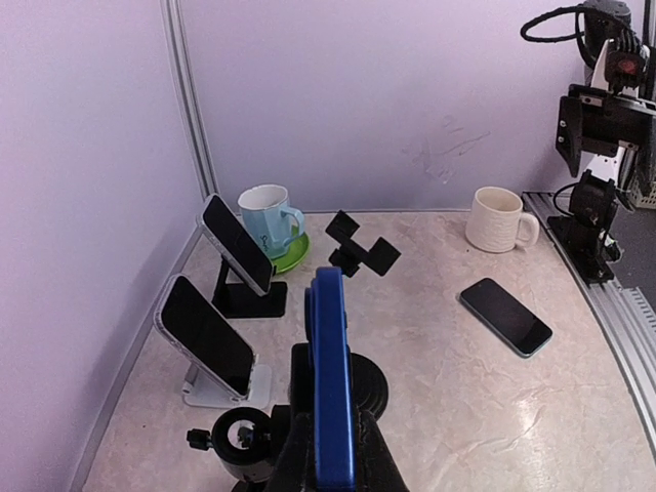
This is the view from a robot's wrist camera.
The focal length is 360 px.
(1) Which is the far one, the spot at 535,374 or the spot at 194,156? Use a full sentence.
Solution: Between the spot at 535,374 and the spot at 194,156, the greater distance from the camera belongs to the spot at 194,156.
(2) Check which of the spot at 122,439 and the spot at 581,301 is farther from the camera. Use a full sentence.
Solution: Of the two, the spot at 122,439 and the spot at 581,301, the farther is the spot at 581,301.
(3) At what distance from the camera does the spot at 316,316 appear? Use a full sentence.
Solution: The camera sees the spot at 316,316 at a depth of 9.1 cm.
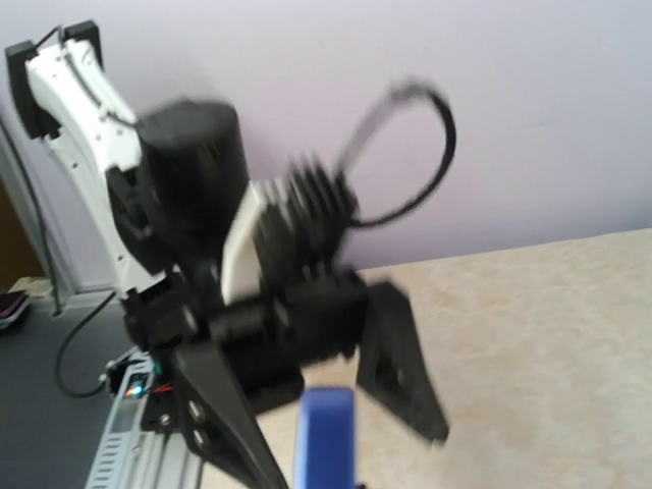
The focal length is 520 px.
(4) Which is the far one, the spot at 196,468 or the spot at 134,405? Use a full sentence.
Solution: Between the spot at 196,468 and the spot at 134,405, the greater distance from the camera belongs to the spot at 134,405.
(5) Check which of the spot at 292,271 and the spot at 125,91 is farther from the camera. Use a full sentence.
Solution: Of the two, the spot at 292,271 and the spot at 125,91, the farther is the spot at 125,91.
(6) At what distance from the camera does the spot at 23,289 appear? Use a full sentence.
Solution: The camera sees the spot at 23,289 at a depth of 85.2 cm.
